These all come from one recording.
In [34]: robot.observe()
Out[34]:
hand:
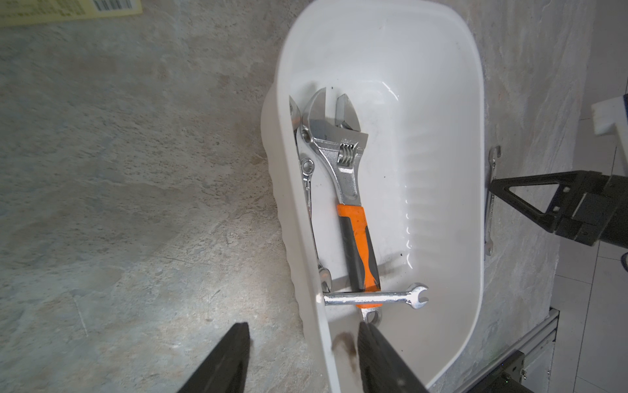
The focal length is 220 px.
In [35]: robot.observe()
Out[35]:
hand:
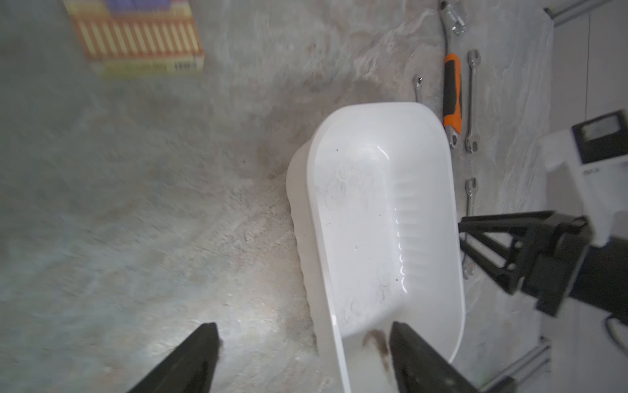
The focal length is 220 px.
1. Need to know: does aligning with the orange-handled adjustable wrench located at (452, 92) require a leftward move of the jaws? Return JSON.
{"estimate": false}
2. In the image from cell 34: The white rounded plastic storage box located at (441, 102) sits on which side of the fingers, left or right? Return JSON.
{"estimate": "right"}
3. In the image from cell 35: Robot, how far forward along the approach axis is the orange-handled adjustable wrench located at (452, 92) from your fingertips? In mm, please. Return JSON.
{"estimate_mm": 255}
